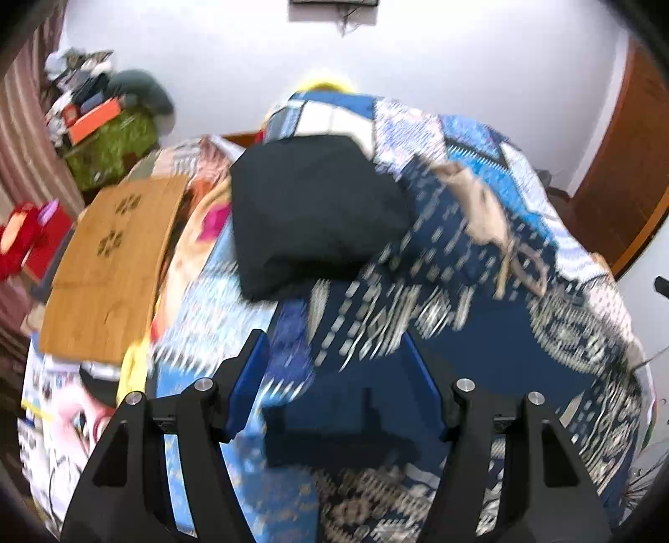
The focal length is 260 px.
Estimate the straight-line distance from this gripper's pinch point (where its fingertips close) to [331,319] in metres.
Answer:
0.116

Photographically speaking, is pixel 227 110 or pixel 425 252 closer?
pixel 425 252

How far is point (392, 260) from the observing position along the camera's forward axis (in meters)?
0.243

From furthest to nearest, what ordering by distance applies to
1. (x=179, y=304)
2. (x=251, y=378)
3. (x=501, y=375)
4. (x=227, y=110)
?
(x=227, y=110) → (x=179, y=304) → (x=501, y=375) → (x=251, y=378)

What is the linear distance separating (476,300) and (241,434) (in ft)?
0.892

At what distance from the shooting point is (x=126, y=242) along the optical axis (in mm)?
403

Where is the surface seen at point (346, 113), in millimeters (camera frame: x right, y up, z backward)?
(24, 348, -501)

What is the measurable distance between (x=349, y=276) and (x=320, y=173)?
0.449ft

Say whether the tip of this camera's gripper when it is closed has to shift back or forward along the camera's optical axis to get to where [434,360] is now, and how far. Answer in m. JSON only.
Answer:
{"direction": "back", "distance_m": 0.045}

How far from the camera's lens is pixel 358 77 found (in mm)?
1016

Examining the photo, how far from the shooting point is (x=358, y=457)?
0.582ft

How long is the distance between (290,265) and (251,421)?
0.510ft

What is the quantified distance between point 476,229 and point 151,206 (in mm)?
643

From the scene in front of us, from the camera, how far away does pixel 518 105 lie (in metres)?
1.014

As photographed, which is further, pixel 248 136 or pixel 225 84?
pixel 225 84

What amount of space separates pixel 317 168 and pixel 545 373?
1.225ft

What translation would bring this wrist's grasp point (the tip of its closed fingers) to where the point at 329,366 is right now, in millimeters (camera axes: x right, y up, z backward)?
(-6, -56, -98)

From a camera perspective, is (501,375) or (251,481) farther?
(501,375)

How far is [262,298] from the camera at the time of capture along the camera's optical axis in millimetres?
276

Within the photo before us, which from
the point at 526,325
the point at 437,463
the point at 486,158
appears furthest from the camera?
the point at 486,158

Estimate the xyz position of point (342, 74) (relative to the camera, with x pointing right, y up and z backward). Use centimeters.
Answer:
(3.2, 96.1, -100.1)

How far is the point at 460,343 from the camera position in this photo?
0.738 ft

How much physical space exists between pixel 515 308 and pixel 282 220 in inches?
11.03

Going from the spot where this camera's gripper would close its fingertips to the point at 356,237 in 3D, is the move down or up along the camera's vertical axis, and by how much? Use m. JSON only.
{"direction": "up", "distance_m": 0.066}

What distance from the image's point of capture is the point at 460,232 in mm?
264

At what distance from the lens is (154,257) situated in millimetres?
396

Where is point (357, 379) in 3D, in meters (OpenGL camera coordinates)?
(0.019, -0.097, -0.212)
